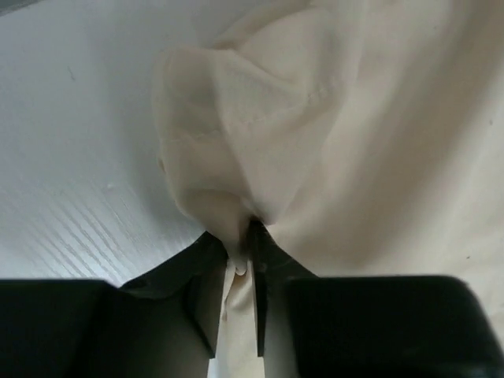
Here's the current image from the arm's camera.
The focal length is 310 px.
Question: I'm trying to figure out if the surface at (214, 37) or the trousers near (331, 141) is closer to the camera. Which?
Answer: surface at (214, 37)

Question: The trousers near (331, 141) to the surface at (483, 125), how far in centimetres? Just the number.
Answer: 9.6

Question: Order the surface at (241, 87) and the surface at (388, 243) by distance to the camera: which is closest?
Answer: surface at (241, 87)

